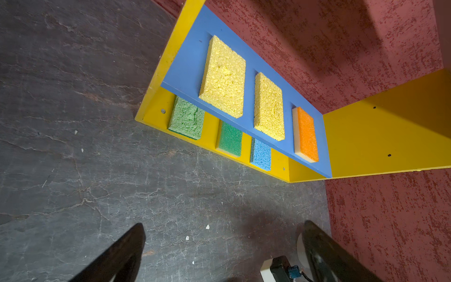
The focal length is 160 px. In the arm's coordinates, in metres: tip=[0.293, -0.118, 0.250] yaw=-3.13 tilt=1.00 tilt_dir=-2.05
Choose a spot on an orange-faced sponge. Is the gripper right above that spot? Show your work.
Orange-faced sponge: pixel (306, 148)
Going straight down, the gripper lands at: (138, 216)
Offset right in the picture ≈ 0.291 m
Offset up in the picture ≈ 0.127 m
Picture right, in the arm's axes = (cos(yaw), sin(yaw)) = (cos(-3.13), sin(-3.13)) = (-1.000, -0.012)
Picture up, in the arm's axes = (-sin(yaw), cos(yaw)) = (0.012, -1.000)
Move = offset right · picture right + offset up · picture up = 0.291 · (-1.000, -0.012) + 0.127 · (0.012, -1.000) = (-0.289, -0.130) m
Target = tip + move = (0.293, -0.118) + (-0.289, -0.130) = (0.004, -0.248) m
Length of the move = √((-0.289)² + (-0.130)²) = 0.317 m
Lined up (within 0.02 m)? 0.317 ≥ 0.02, so no
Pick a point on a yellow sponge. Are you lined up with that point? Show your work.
Yellow sponge: pixel (224, 72)
Going straight down, the gripper lands at: (138, 216)
Offset right in the picture ≈ 0.064 m
Offset up in the picture ≈ 0.208 m
Picture right, in the arm's axes = (cos(yaw), sin(yaw)) = (cos(-3.13), sin(-3.13)) = (-1.000, -0.012)
Picture up, in the arm's axes = (-sin(yaw), cos(yaw)) = (0.012, -1.000)
Move = offset right · picture right + offset up · picture up = 0.064 · (-1.000, -0.012) + 0.208 · (0.012, -1.000) = (-0.062, -0.209) m
Target = tip + move = (0.293, -0.118) + (-0.062, -0.209) = (0.231, -0.327) m
Length of the move = √((-0.062)² + (-0.209)²) = 0.218 m
Lined up (within 0.02 m)? 0.218 ≥ 0.02, so no
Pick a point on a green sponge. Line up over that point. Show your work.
Green sponge: pixel (187, 119)
Going straight down, the gripper lands at: (138, 216)
Offset right in the picture ≈ 0.058 m
Offset up in the picture ≈ 0.180 m
Picture right, in the arm's axes = (cos(yaw), sin(yaw)) = (cos(-3.13), sin(-3.13)) = (-1.000, -0.012)
Picture up, in the arm's axes = (-sin(yaw), cos(yaw)) = (0.012, -1.000)
Move = offset right · picture right + offset up · picture up = 0.058 · (-1.000, -0.012) + 0.180 · (0.012, -1.000) = (-0.056, -0.181) m
Target = tip + move = (0.293, -0.118) + (-0.056, -0.181) = (0.237, -0.299) m
Length of the move = √((-0.056)² + (-0.181)²) = 0.189 m
Lined up to begin with (within 0.02 m)? 0.189 ≥ 0.02, so no
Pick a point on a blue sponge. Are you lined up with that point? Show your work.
Blue sponge: pixel (260, 150)
Going straight down, the gripper lands at: (138, 216)
Offset right in the picture ≈ 0.300 m
Offset up in the picture ≈ 0.161 m
Picture right, in the arm's axes = (cos(yaw), sin(yaw)) = (cos(-3.13), sin(-3.13)) = (-1.000, -0.012)
Picture up, in the arm's axes = (-sin(yaw), cos(yaw)) = (0.012, -1.000)
Move = offset right · picture right + offset up · picture up = 0.300 · (-1.000, -0.012) + 0.161 · (0.012, -1.000) = (-0.298, -0.165) m
Target = tip + move = (0.293, -0.118) + (-0.298, -0.165) = (-0.005, -0.283) m
Length of the move = √((-0.298)² + (-0.165)²) = 0.341 m
Lined up (within 0.02 m)? 0.341 ≥ 0.02, so no
